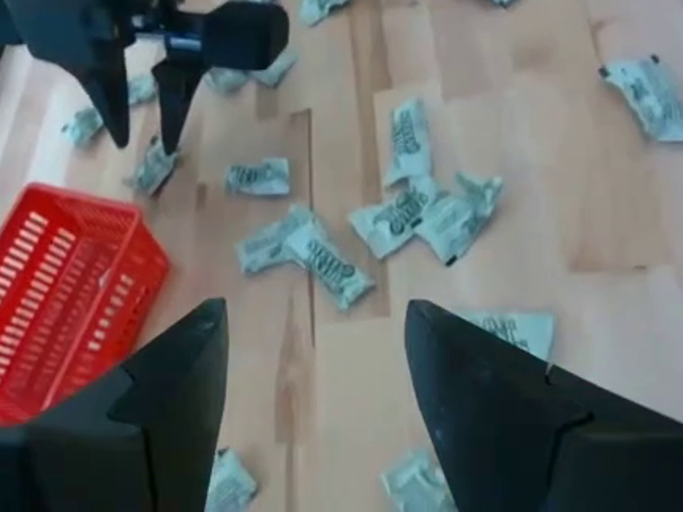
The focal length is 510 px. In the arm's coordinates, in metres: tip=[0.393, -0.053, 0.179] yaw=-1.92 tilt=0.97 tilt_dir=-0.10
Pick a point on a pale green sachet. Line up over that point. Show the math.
Pale green sachet: at (641, 78)
Where the gripper would land: (414, 451)
Gap right in the picture ≈ 0.146 m
Gap up in the picture ≈ 0.170 m
Picture right, in the arm's axes = (cos(yaw), sin(yaw)) = (cos(-1.92), sin(-1.92)) = (-0.342, -0.940)
Picture up, in the arm's axes = (-sin(yaw), cos(yaw)) = (0.940, -0.342)
Move = gap right * picture right + gap up * picture up = 0.146 * (-0.342, -0.940) + 0.170 * (0.940, -0.342) = (0.110, -0.195) m
Goal = tip + move = (0.393, -0.053) + (0.110, -0.195) = (0.503, -0.248) m
Length of the move = sqrt(0.110^2 + (-0.195)^2) = 0.224 m
Lined up before the move (within 0.02 m)? 0.224 >= 0.02, so no
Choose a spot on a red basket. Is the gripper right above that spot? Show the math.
Red basket: at (54, 305)
Where the gripper would land: (414, 451)
Gap right in the picture ≈ -0.237 m
Gap up in the picture ≈ 0.111 m
Picture right, in the arm's axes = (cos(yaw), sin(yaw)) = (cos(-1.92), sin(-1.92)) = (-0.342, -0.940)
Picture up, in the arm's axes = (-sin(yaw), cos(yaw)) = (0.940, -0.342)
Move = gap right * picture right + gap up * picture up = -0.237 * (-0.342, -0.940) + 0.111 * (0.940, -0.342) = (0.185, 0.185) m
Goal = tip + move = (0.393, -0.053) + (0.185, 0.185) = (0.578, 0.132) m
Length of the move = sqrt(0.185^2 + 0.185^2) = 0.262 m
Lined up (within 0.02 m)? 0.262 >= 0.02, so no
